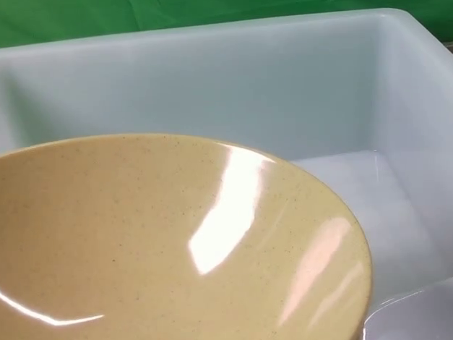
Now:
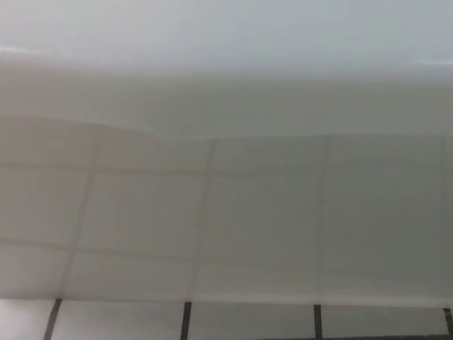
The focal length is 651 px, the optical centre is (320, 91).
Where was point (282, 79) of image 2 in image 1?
out of view
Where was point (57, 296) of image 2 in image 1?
out of view
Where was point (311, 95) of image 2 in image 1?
out of view
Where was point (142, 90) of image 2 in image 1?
out of view
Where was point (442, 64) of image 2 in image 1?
out of view
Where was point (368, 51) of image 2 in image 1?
out of view
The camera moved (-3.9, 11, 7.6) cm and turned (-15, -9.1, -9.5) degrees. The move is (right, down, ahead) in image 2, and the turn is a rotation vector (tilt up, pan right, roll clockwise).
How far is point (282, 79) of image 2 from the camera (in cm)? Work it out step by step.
In image 1: out of view, so can't triangulate
Depth ~ 12.1 cm
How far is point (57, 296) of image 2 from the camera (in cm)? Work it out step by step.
In image 1: out of view, so can't triangulate
Depth ~ 23.6 cm
